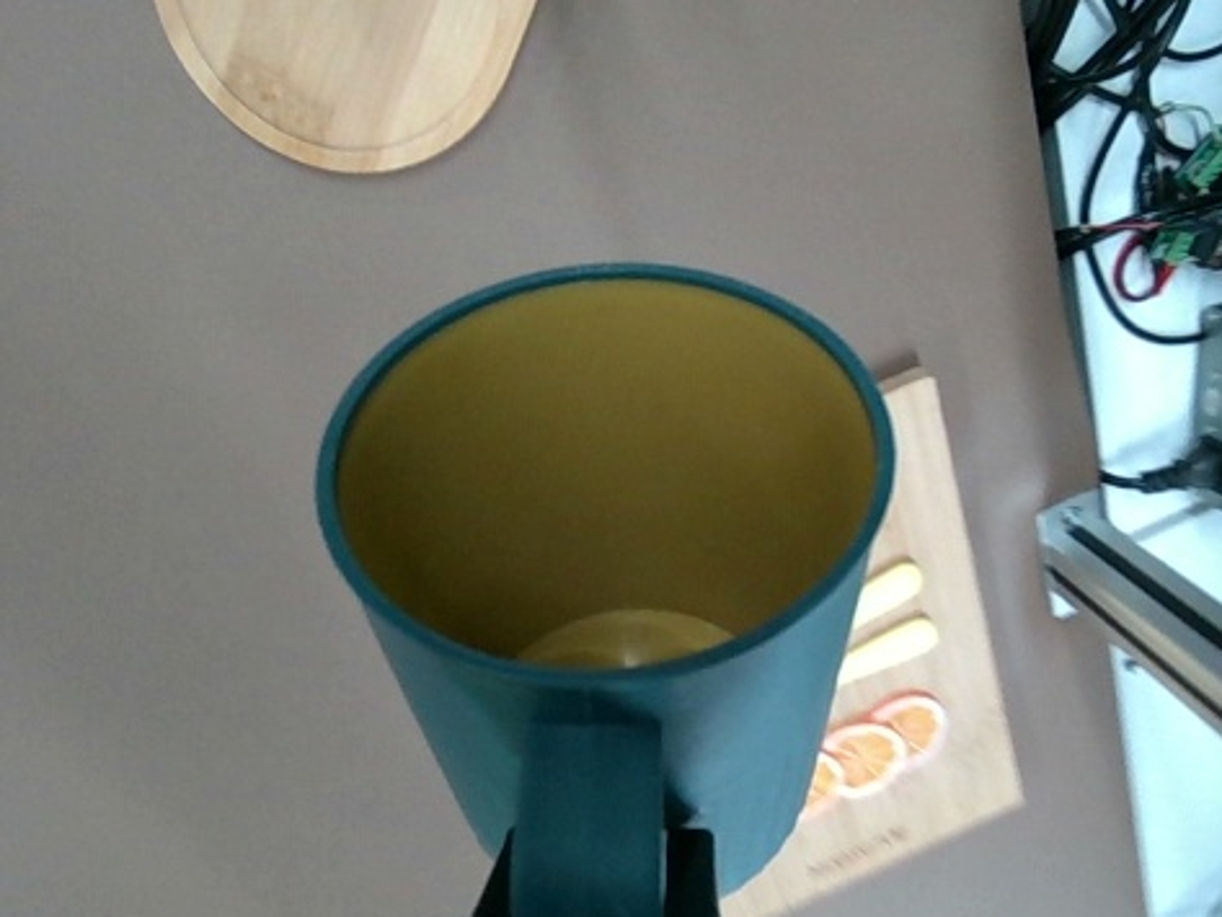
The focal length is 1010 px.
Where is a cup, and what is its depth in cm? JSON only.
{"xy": [605, 481], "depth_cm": 20.0}
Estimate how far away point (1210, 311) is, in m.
0.561
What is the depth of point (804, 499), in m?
0.183
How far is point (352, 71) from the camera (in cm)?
39.3
